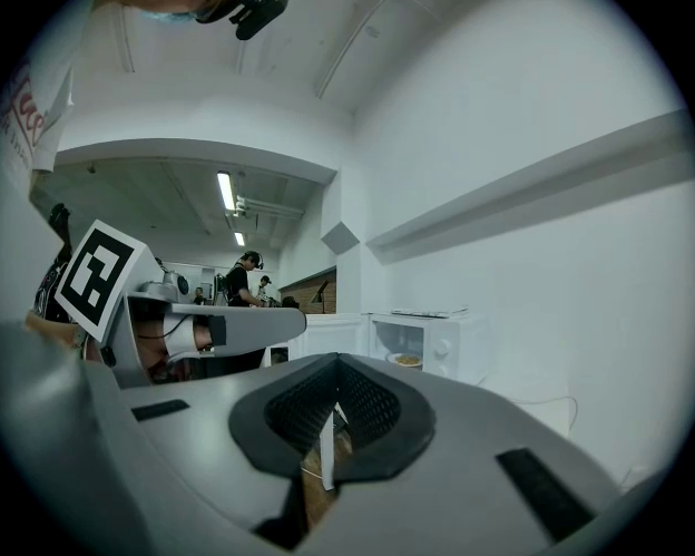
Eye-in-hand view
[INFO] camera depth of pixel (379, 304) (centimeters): 117.1
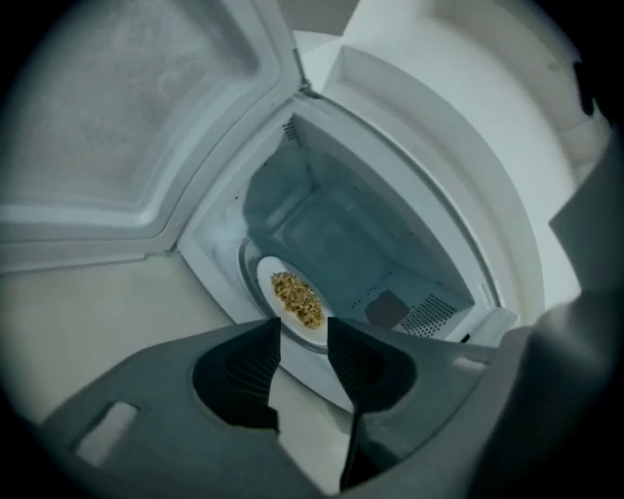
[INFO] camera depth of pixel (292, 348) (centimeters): 13.9
